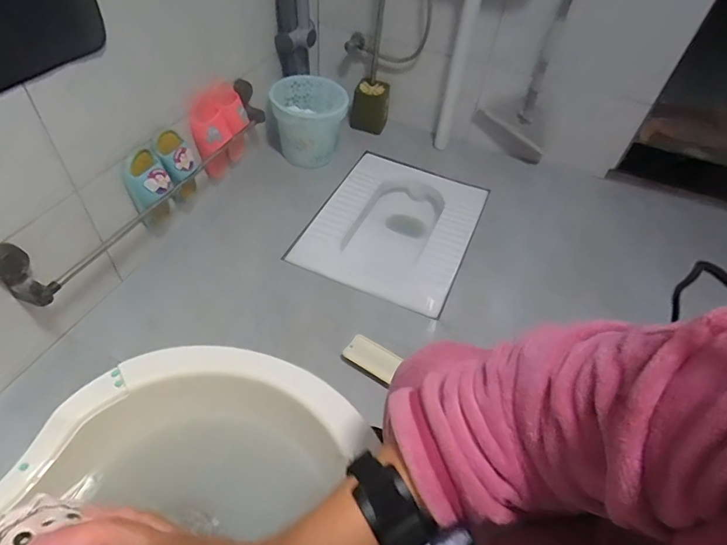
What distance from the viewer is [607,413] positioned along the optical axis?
0.242 m

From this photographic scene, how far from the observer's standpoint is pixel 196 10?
1.123 metres

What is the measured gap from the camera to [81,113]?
0.801 meters

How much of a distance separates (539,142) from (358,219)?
25.65 inches

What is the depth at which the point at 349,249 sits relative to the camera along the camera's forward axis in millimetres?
1258

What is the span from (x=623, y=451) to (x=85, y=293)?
103.8cm

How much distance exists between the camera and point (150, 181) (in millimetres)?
975

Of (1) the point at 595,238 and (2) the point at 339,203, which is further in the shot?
(1) the point at 595,238

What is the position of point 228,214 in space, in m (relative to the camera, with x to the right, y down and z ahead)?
(-0.381, -0.164, 1.258)

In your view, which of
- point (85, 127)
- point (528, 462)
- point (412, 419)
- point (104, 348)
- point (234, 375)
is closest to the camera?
point (528, 462)

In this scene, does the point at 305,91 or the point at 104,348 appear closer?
the point at 104,348

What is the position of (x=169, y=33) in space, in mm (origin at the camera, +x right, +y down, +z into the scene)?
(-499, -617, 1146)

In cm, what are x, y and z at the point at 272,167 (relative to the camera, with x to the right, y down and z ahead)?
(-28.1, -32.5, 137.6)

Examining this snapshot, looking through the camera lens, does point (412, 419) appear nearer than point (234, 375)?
Yes

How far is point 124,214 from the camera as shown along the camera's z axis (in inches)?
38.18

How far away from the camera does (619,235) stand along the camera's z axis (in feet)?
4.808

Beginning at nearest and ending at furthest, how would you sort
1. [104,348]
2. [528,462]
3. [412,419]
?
[528,462] → [412,419] → [104,348]

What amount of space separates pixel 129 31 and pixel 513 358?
1.238 m

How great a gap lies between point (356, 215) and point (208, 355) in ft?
2.383

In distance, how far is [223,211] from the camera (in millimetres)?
1252

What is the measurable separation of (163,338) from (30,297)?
26.3 cm

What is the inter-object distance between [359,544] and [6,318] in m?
0.812

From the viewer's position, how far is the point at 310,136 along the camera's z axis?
133.4cm
